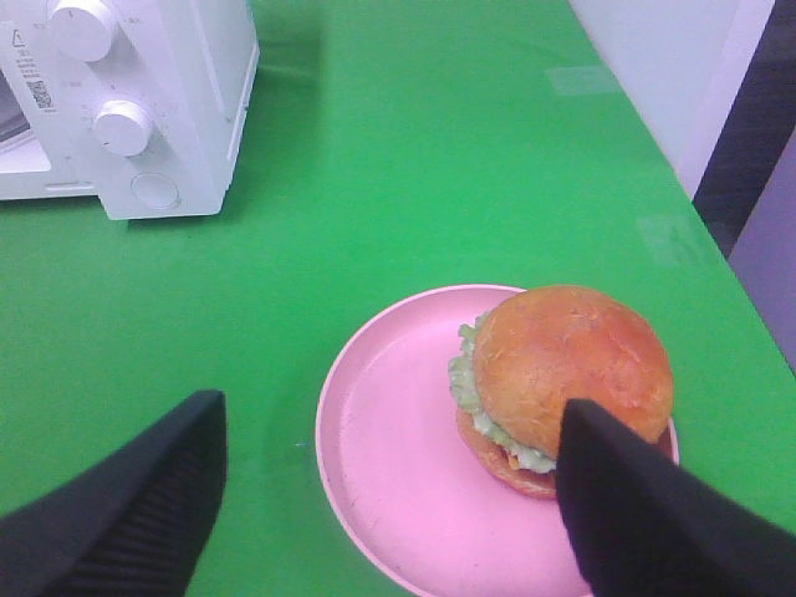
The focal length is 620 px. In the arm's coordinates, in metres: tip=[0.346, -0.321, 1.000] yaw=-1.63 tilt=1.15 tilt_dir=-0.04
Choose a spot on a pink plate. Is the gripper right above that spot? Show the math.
Pink plate: pixel (398, 485)
Spot straight below the gripper: below the image
Offset right in the image ≈ -0.004 m
Offset up in the image ≈ 0.109 m
Image right, in the arm's axes = (cos(yaw), sin(yaw)) = (cos(-1.63), sin(-1.63)) = (-0.059, -0.998)
Image up, in the arm's axes = (-sin(yaw), cos(yaw)) = (0.998, -0.059)
Move = offset right · image right + offset up · image up = -0.004 · (-0.059, -0.998) + 0.109 · (0.998, -0.059) = (0.109, -0.002) m
New position = tip + move = (0.346, -0.321) + (0.109, -0.002) = (0.455, -0.323) m
Distance to move = √(0.109² + (-0.002)²) = 0.109 m
Lined up (within 0.02 m)? 0.109 ≥ 0.02, so no
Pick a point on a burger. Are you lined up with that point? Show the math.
Burger: pixel (564, 379)
Spot straight below the gripper: below the image
Offset right in the image ≈ 0.080 m
Offset up in the image ≈ 0.118 m
Image right, in the arm's axes = (cos(yaw), sin(yaw)) = (cos(-1.63), sin(-1.63)) = (-0.059, -0.998)
Image up, in the arm's axes = (-sin(yaw), cos(yaw)) = (0.998, -0.059)
Move = offset right · image right + offset up · image up = 0.080 · (-0.059, -0.998) + 0.118 · (0.998, -0.059) = (0.113, -0.087) m
New position = tip + move = (0.346, -0.321) + (0.113, -0.087) = (0.459, -0.408) m
Distance to move = √(0.113² + (-0.087)²) = 0.143 m
Lined up (within 0.02 m)? 0.143 ≥ 0.02, so no
